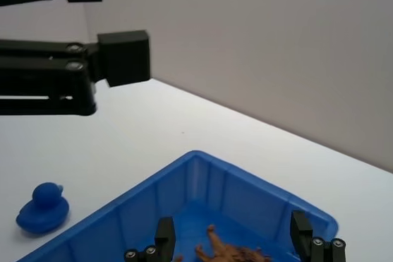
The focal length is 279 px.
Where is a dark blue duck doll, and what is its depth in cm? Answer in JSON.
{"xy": [42, 208], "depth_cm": 29.6}
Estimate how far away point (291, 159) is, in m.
0.46
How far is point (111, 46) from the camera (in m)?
0.10
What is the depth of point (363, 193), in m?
0.41
